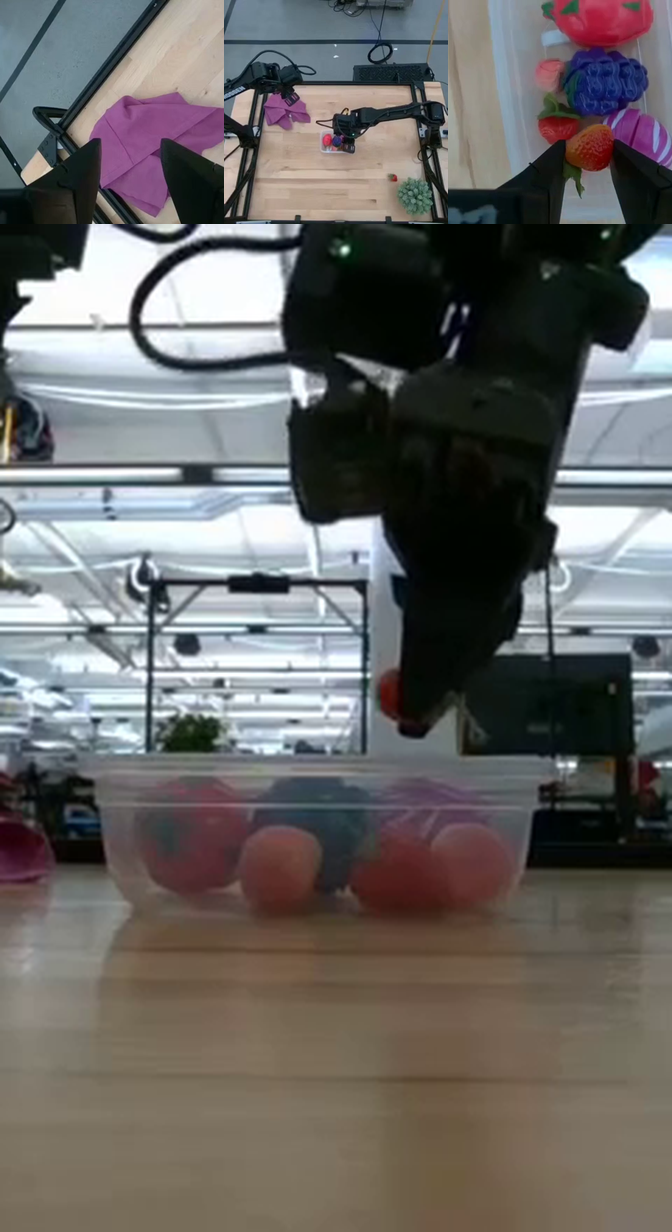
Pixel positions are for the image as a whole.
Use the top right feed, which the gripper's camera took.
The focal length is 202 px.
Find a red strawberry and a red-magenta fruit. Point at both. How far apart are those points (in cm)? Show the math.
Red strawberry: at (590, 147), depth ≈ 9.1 cm
Red-magenta fruit: at (597, 19), depth ≈ 12.7 cm
Gap in the image plane ≈ 7.6 cm
Depth gap = 12.7 - 9.1 = 3.6 cm
Straight-line distance = √(gap in the image plane² + depth gap²) = √(7.6² + 3.6²) = 8.4 cm
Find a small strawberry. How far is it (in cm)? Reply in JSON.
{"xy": [557, 127], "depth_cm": 14.9}
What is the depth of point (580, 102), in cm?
13.3
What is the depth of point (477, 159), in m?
0.197
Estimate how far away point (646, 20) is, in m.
0.134
